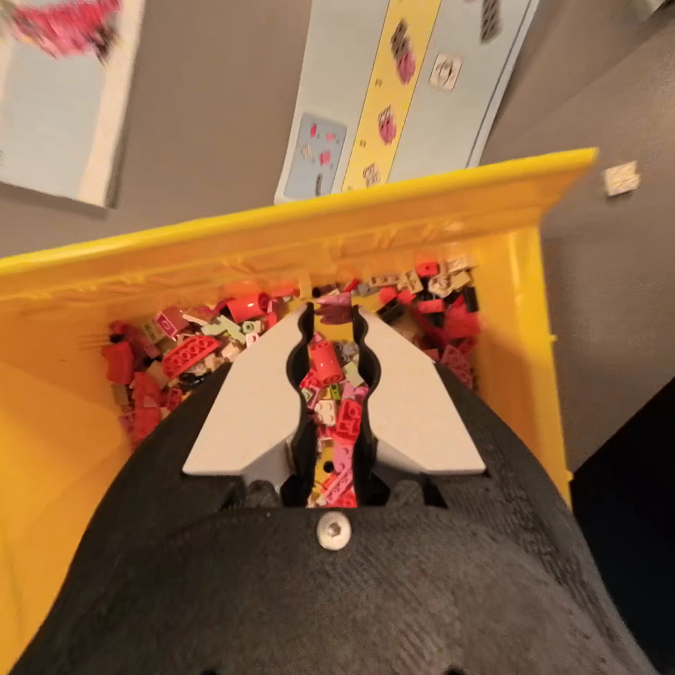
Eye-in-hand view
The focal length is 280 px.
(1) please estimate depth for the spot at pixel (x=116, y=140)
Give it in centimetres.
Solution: Approximately 19.9 centimetres.
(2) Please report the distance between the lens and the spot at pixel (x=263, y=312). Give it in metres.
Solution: It's roughly 0.190 metres from the lens.
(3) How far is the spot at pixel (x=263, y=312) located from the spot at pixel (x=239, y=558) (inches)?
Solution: About 6.2 inches, straight-line.
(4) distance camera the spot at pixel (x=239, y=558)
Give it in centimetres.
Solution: That's 4.7 centimetres.
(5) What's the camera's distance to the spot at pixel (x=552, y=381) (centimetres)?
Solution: Somewhere near 14.7 centimetres.
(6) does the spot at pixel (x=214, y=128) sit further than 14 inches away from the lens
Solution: nope
